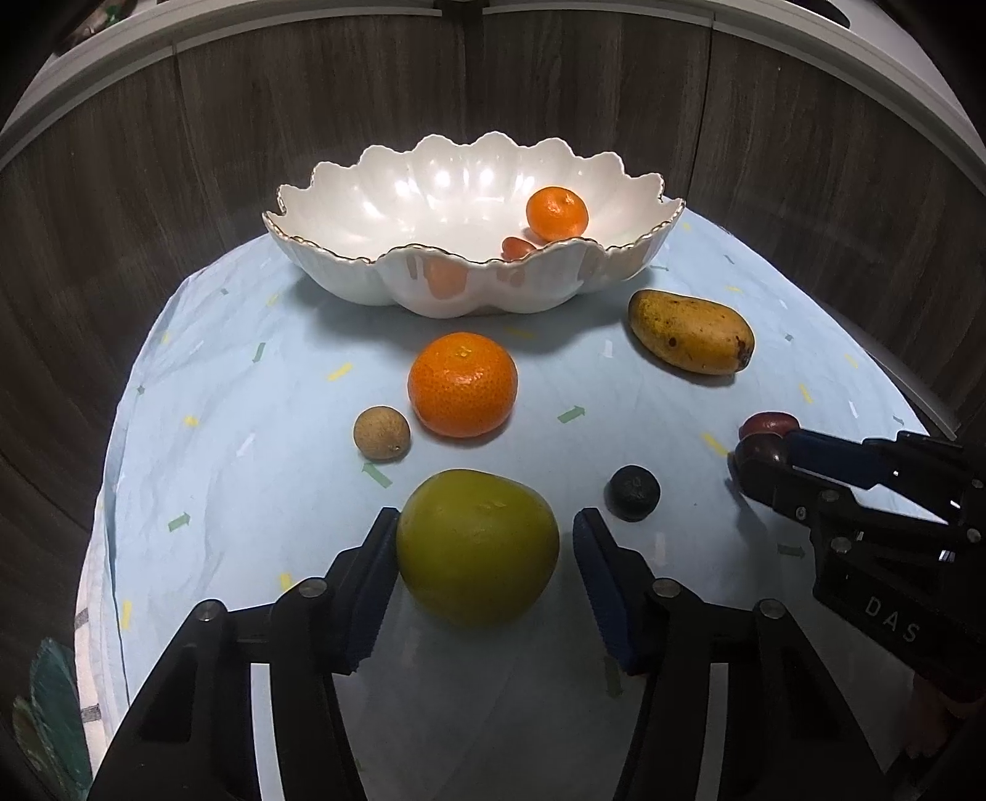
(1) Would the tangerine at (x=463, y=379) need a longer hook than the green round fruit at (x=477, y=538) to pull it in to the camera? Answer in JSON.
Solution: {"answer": "yes"}
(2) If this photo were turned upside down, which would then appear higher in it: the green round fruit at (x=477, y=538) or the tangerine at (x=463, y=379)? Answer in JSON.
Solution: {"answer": "the green round fruit"}
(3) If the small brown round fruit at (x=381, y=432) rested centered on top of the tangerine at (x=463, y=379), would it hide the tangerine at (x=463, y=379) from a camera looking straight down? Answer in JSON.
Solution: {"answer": "no"}
